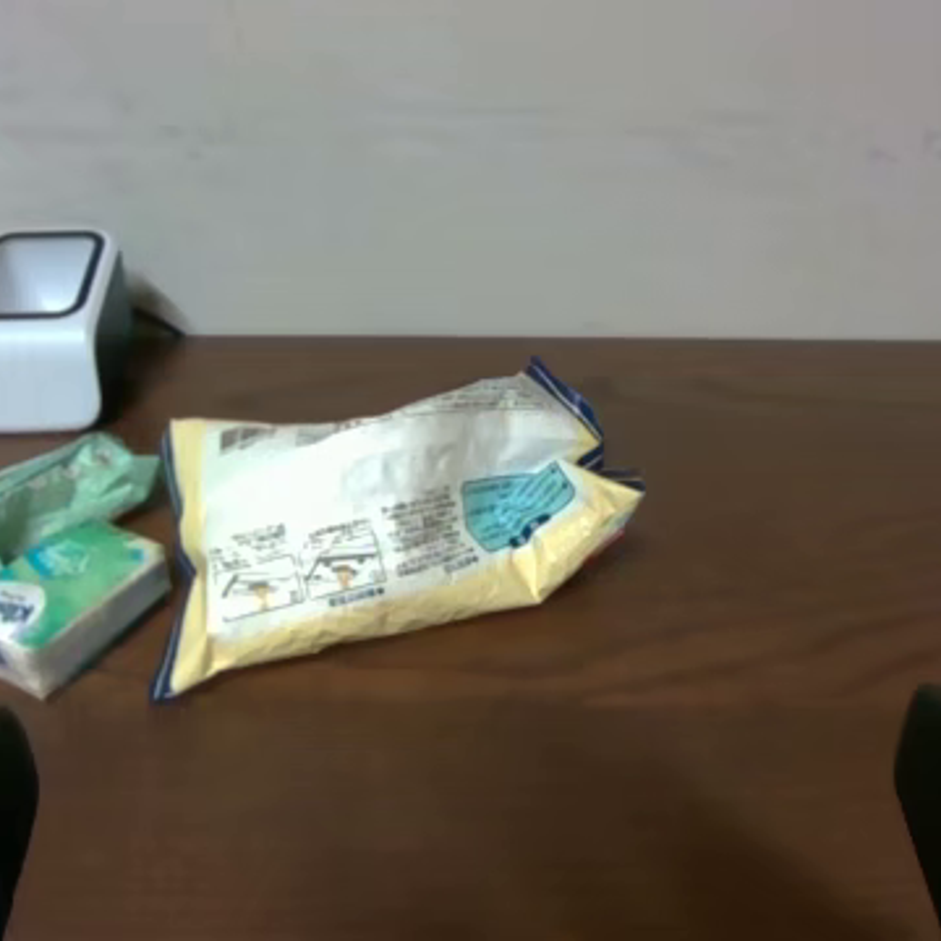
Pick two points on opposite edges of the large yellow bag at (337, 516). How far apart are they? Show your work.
Real size: about 17.9 cm
Endpoints: (181, 557), (601, 448)
Apparent size = sqrt((601 - 181)^2 + (557 - 448)^2) = 434 px
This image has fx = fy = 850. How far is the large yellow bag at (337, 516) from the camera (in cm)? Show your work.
Depth = focal length * real size / apparent size = 850 * 17.9 / 434 = 35.1 cm
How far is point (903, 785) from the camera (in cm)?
9.5
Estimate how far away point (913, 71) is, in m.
0.509
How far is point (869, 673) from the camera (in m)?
0.324
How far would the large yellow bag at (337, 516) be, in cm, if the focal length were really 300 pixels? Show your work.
Depth = focal length * real size / apparent size = 300 * 17.9 / 434 = 12.4 cm
